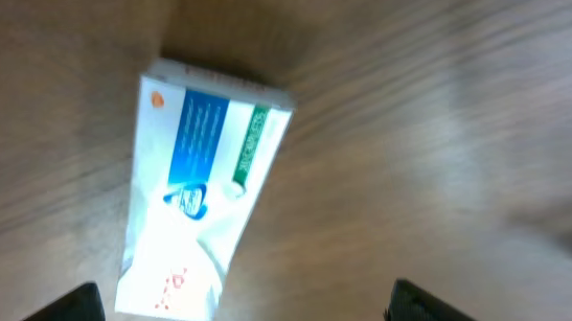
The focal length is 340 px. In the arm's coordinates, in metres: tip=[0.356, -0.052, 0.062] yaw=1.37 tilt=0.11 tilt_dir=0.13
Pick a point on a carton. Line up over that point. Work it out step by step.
Carton: at (201, 189)
Spot straight below the gripper: (242, 202)
Gap right in the picture: about -0.015 m
Gap up in the picture: about 0.008 m
Picture right, in the arm's axes = (cos(yaw), sin(yaw)) = (cos(1.37), sin(1.37)) = (0.199, 0.980)
Picture up, in the arm's axes = (-sin(yaw), cos(yaw)) = (-0.980, 0.199)
Move = gap right * picture right + gap up * picture up = -0.015 * (0.199, 0.980) + 0.008 * (-0.980, 0.199) = (-0.011, -0.013) m
New position = tip + move = (0.356, -0.052) + (-0.011, -0.013) = (0.345, -0.065) m
Length of the move = sqrt((-0.011)^2 + (-0.013)^2) = 0.017 m
Already lined up (within 0.02 m)? 0.017 < 0.02, so yes
